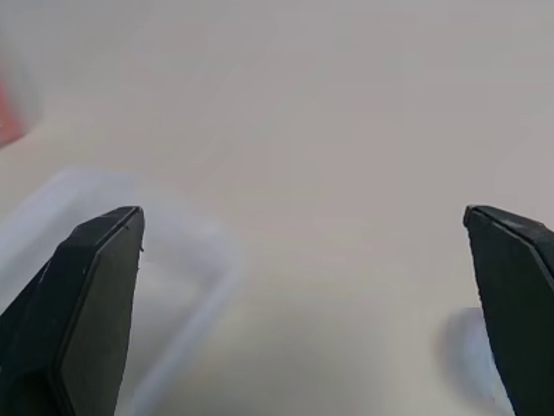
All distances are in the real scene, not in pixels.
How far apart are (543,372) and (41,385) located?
0.077 m

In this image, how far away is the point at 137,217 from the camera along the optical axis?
0.121 metres

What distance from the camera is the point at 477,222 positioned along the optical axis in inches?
4.66

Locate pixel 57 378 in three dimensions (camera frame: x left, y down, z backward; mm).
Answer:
(31, 24, -77)

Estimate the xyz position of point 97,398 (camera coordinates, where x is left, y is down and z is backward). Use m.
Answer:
(0.030, 0.031, -0.091)

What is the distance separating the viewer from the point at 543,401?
91 mm

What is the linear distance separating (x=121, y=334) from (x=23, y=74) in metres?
0.388

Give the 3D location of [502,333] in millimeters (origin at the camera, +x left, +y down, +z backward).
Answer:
(-42, 24, -106)

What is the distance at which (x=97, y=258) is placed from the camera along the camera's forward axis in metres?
0.097

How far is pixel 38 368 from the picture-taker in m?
0.076

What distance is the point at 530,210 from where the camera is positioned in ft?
0.852

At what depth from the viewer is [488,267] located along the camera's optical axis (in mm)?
113

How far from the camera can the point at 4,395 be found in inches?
2.85

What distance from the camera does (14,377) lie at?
0.245ft
